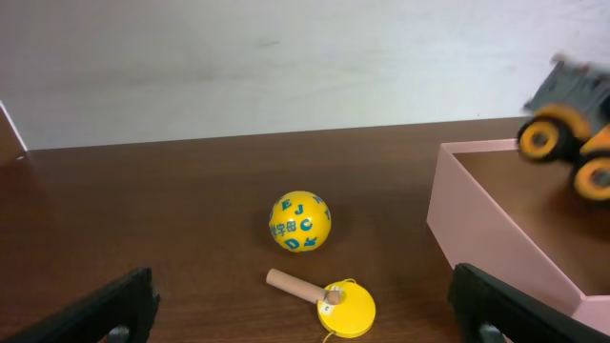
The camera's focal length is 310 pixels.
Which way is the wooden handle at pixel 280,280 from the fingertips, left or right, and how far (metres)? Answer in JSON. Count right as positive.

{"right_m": -0.023}

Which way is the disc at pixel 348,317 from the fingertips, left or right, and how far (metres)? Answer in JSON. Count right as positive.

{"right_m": 0.035}

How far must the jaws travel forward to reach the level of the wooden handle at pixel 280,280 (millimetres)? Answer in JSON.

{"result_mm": 143}

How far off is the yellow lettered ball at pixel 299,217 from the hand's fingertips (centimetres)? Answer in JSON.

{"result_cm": 22.6}

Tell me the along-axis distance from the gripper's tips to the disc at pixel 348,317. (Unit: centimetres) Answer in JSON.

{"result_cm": 10.6}

